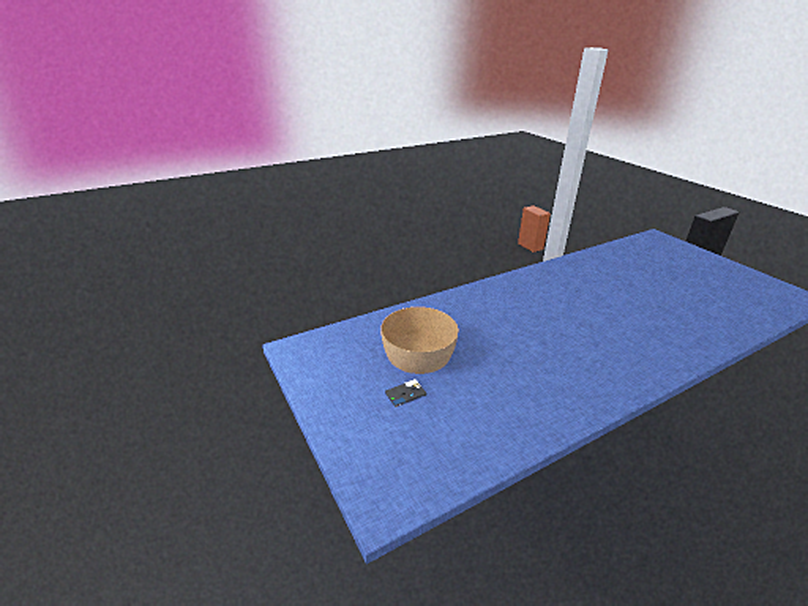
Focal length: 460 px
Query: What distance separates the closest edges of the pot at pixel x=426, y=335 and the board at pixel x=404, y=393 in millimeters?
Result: 24 mm.
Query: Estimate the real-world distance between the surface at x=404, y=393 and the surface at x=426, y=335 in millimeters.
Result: 237 mm.
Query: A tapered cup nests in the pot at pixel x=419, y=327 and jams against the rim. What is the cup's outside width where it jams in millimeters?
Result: 190 mm.
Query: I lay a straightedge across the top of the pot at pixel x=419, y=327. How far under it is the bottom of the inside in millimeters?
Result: 77 mm.
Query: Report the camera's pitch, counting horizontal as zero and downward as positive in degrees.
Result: 33 deg.
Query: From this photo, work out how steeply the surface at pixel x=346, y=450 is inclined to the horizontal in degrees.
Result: 0 deg.
